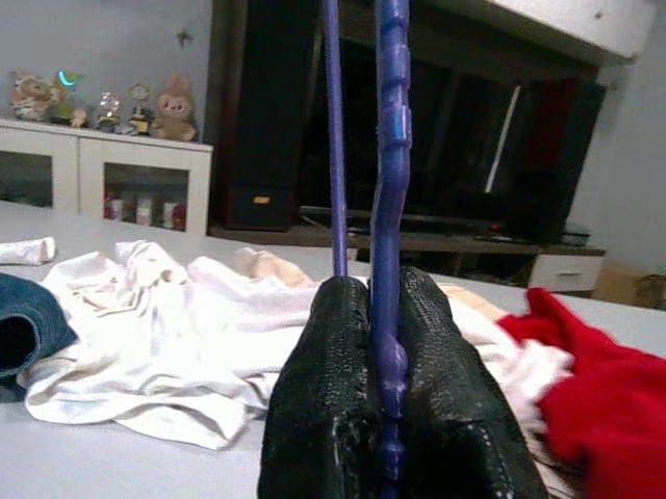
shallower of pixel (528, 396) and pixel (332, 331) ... pixel (332, 331)
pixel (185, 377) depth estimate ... 32.2 centimeters
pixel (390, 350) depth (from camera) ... 6.9 centimeters
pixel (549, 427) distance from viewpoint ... 31.2 centimeters
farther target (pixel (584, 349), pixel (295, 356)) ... pixel (584, 349)
